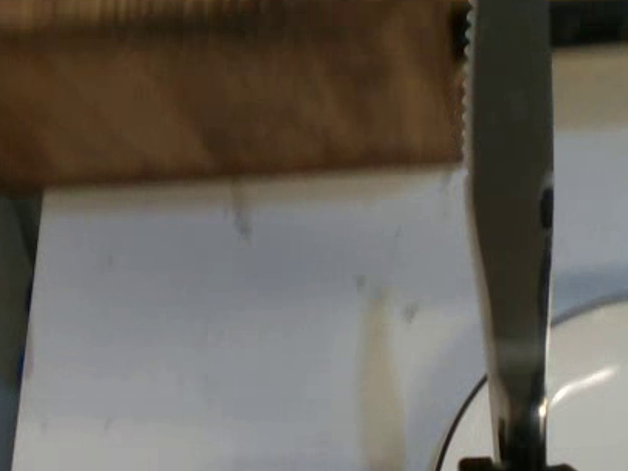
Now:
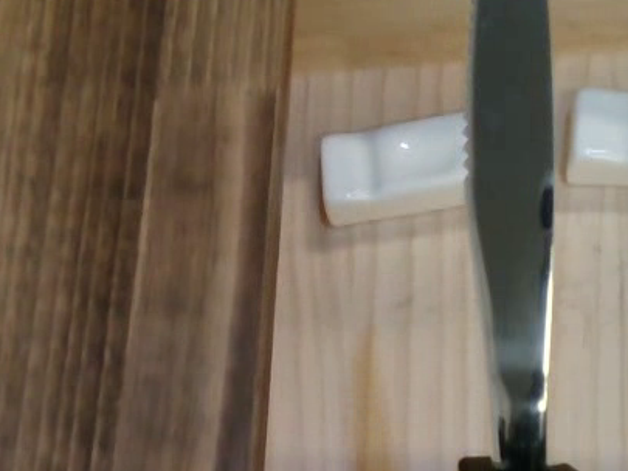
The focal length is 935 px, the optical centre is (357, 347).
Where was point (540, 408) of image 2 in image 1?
moved
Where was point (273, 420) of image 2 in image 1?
out of view
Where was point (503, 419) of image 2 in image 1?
moved
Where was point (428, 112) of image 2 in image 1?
out of view
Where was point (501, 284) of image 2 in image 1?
moved
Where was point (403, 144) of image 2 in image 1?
out of view
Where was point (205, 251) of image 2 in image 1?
out of view
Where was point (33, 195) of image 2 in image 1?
out of view
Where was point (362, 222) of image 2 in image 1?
out of view
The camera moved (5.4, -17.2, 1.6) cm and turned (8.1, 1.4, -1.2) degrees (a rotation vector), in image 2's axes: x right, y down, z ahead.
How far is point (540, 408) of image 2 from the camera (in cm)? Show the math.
In image 1: it moved, so can't triangulate
Estimated depth ≈ 17.3 cm
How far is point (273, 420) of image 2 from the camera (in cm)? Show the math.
In image 1: out of view, so can't triangulate
Estimated depth ≈ 43.8 cm
